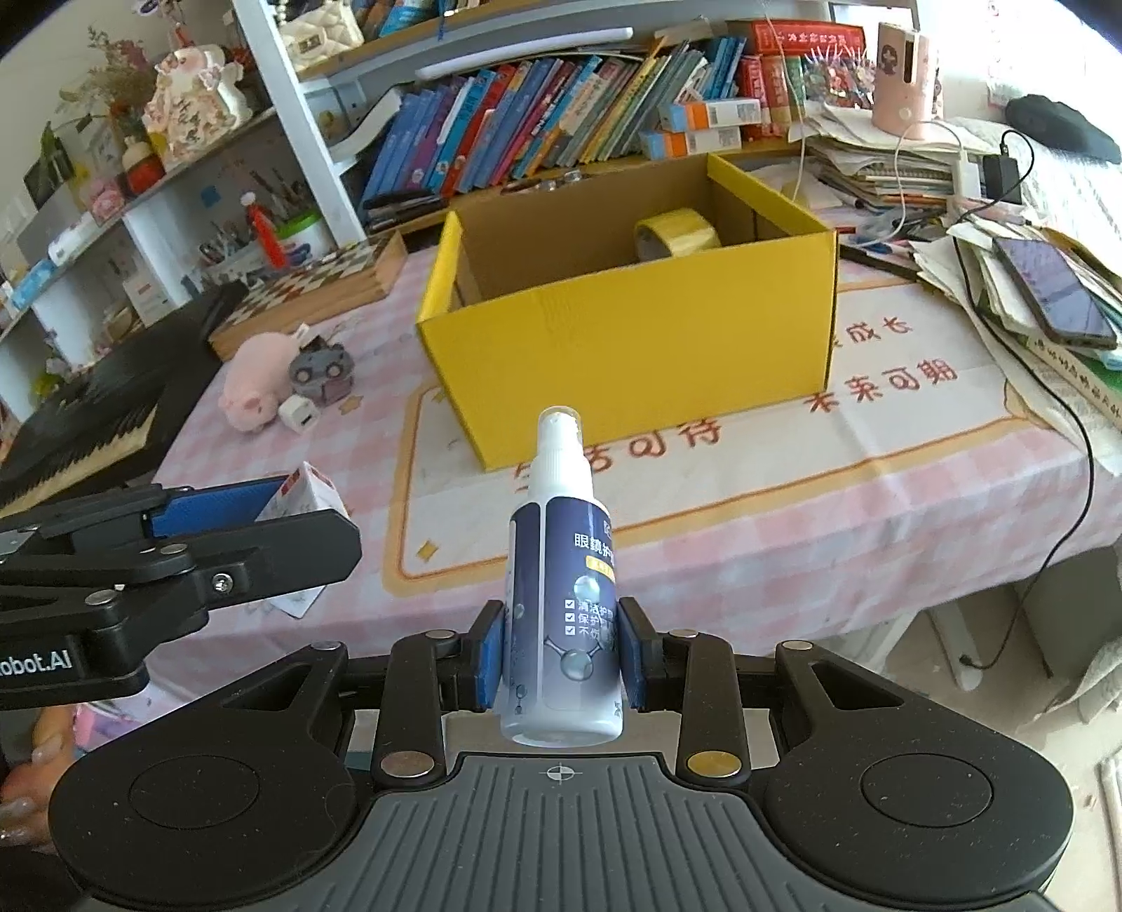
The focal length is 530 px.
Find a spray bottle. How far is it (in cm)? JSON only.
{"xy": [562, 660], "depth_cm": 11.8}
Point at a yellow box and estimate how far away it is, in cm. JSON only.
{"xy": [543, 309], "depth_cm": 26.0}
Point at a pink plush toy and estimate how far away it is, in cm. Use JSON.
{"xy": [259, 384], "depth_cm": 43.7}
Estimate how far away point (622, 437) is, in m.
0.336
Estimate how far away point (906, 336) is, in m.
0.344
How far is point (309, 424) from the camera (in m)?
0.441
